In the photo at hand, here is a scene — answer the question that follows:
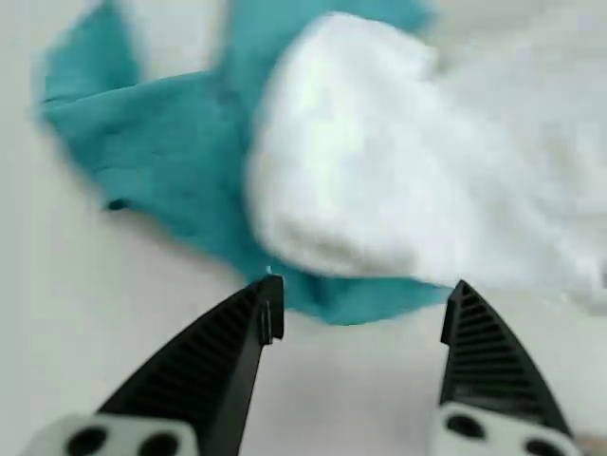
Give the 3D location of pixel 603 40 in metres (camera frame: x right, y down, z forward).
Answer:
(0.133, -0.078, 0.183)

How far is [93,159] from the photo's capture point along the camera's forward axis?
0.791 ft

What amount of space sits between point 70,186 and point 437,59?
213 mm

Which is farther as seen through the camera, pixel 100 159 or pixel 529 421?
pixel 100 159

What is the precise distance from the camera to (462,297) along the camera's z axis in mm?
115

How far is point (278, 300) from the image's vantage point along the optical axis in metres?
0.130

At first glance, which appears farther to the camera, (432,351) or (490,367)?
(432,351)

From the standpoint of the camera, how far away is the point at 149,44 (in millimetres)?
238

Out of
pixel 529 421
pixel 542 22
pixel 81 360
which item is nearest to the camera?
pixel 529 421

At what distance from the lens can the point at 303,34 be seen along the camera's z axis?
0.683ft

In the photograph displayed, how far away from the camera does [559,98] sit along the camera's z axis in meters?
0.191

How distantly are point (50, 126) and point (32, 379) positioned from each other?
16.5 cm

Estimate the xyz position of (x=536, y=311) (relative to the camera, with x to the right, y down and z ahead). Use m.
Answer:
(0.115, 0.042, 0.205)

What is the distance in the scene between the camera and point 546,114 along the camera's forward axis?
0.193 metres

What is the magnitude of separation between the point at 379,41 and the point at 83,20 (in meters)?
0.165

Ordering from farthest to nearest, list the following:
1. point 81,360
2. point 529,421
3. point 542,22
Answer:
point 81,360, point 542,22, point 529,421

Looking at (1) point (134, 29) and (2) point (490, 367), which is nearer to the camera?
(2) point (490, 367)

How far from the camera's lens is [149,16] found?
0.237 meters

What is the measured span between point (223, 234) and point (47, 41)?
0.501ft

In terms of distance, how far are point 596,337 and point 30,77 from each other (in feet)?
1.085

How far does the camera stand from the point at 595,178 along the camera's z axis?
19.1cm

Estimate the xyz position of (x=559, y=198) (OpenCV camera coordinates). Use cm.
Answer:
(12.0, -1.1, 19.6)

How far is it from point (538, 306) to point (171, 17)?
0.237 m
